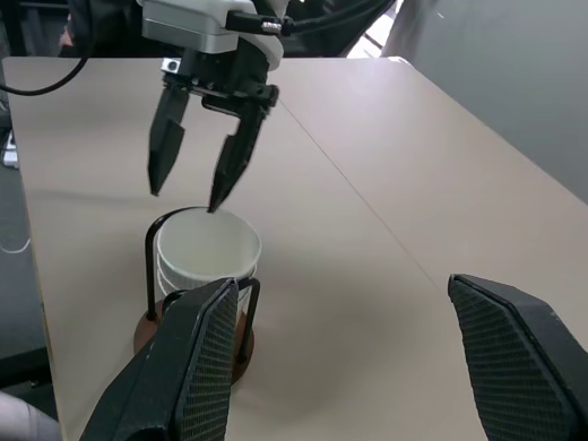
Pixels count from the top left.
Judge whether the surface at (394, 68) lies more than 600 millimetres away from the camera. Yes
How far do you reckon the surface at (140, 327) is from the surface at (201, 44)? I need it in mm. 262 millimetres
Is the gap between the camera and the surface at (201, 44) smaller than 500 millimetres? Yes
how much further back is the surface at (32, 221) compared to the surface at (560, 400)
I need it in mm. 398 millimetres
